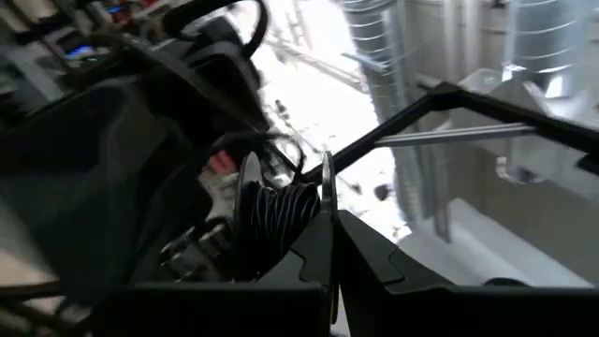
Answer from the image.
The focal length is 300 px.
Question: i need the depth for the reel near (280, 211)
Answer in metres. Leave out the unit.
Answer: 0.12

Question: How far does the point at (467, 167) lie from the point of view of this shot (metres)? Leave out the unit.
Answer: 3.13

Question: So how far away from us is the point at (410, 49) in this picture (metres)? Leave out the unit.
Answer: 2.73

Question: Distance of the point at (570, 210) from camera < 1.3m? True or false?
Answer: False

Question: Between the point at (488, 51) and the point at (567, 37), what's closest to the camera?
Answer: point at (567, 37)

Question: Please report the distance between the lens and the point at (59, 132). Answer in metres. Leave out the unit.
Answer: 0.12

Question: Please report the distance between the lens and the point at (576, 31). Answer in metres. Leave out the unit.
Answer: 1.26

